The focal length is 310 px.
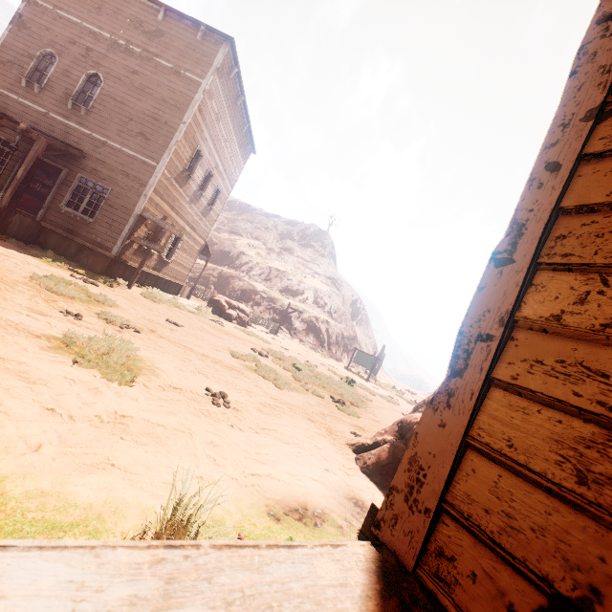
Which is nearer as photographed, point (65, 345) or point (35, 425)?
point (35, 425)

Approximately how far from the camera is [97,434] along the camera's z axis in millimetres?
2594

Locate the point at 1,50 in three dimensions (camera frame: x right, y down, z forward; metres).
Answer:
(-12.22, -10.27, 12.28)

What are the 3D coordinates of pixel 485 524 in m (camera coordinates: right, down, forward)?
(0.51, 0.62, 0.86)

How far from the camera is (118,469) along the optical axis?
91.0 inches

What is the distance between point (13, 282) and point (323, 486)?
267 inches

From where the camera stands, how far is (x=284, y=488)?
3.17 m

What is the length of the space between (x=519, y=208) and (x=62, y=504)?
2802mm

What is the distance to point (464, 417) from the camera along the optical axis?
100 centimetres

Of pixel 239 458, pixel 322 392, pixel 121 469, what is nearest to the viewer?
pixel 121 469

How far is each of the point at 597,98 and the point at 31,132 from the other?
14333 millimetres

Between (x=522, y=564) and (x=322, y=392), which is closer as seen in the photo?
(x=522, y=564)

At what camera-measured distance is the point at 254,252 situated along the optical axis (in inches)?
1615

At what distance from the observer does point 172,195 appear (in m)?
14.0

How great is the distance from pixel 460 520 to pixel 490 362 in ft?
1.59

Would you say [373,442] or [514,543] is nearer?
[514,543]

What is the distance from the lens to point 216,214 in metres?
19.9

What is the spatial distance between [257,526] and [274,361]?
9563mm

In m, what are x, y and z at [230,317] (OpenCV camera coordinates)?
(-4.68, 0.74, 19.06)

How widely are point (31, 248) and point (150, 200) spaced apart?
447cm

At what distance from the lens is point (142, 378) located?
14.0 feet

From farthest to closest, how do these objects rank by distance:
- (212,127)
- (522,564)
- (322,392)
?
1. (212,127)
2. (322,392)
3. (522,564)

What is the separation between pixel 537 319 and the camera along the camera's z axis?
0.97 metres
